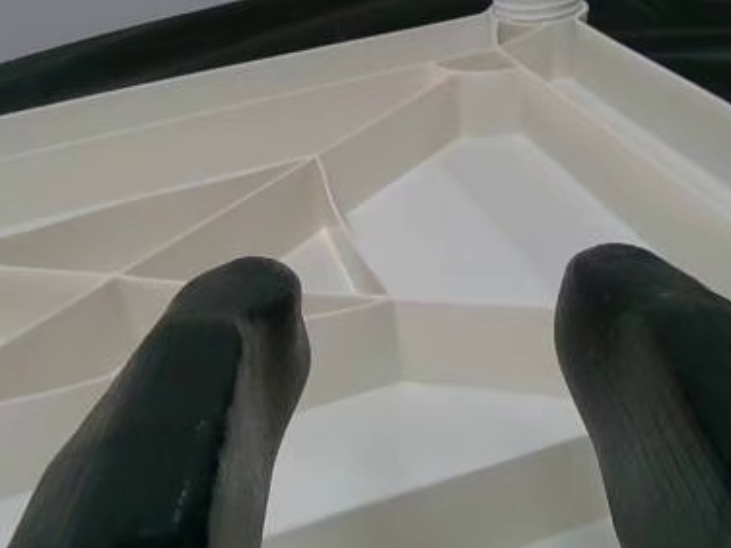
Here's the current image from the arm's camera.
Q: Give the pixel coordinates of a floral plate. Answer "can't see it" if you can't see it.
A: can't see it
Q: Which of the ribbed underside seen at (475, 210) or the spot at pixel (588, 35) is the shorter distance from the camera? Answer "can't see it" if you can't see it.
A: ribbed underside seen at (475, 210)
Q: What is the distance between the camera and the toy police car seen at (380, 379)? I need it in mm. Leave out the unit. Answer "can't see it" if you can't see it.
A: can't see it
Q: If I'm looking through this camera, how far away is the spot at pixel (452, 381)? I need it in mm. Leave out the unit.
A: 217
